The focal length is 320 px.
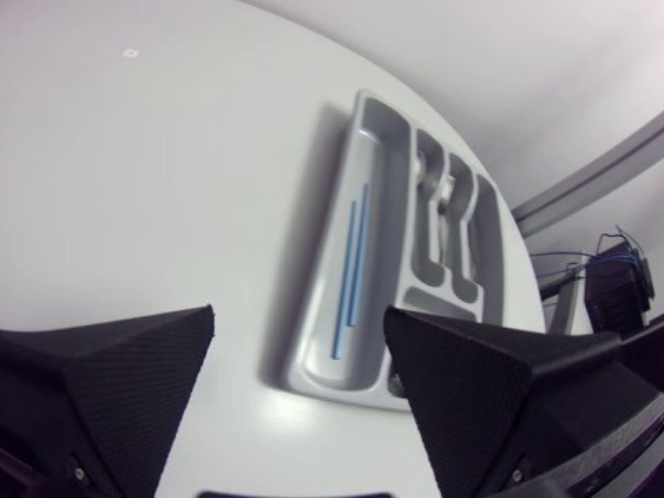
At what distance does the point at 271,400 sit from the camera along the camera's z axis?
0.236m

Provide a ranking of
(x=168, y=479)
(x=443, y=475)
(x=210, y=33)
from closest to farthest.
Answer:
(x=443, y=475) < (x=168, y=479) < (x=210, y=33)

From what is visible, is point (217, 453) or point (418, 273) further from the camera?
point (418, 273)

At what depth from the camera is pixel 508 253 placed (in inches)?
20.91

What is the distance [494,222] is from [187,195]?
428 millimetres

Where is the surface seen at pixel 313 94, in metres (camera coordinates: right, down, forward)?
(-0.023, -0.217, 0.406)

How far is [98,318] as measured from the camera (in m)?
0.187

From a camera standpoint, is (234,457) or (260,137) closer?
(234,457)

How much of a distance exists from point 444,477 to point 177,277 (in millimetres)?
232

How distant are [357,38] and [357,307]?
0.519m

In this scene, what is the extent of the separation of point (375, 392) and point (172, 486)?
18.7 centimetres

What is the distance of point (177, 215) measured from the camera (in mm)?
251

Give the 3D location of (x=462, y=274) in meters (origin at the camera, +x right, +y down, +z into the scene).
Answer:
(0.171, 0.034, 0.385)

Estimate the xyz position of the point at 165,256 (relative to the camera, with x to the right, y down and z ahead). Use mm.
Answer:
(-136, 8, 233)

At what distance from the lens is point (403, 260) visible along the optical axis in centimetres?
30.3

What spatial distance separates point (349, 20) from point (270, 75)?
9.97 inches

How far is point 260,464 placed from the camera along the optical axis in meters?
0.209

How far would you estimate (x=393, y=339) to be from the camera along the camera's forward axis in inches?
4.20

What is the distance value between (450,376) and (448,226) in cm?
39.5

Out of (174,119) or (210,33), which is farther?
(210,33)

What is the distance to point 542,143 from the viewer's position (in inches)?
26.42

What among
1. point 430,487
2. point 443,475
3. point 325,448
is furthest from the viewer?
point 430,487

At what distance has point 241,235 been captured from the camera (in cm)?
27.6
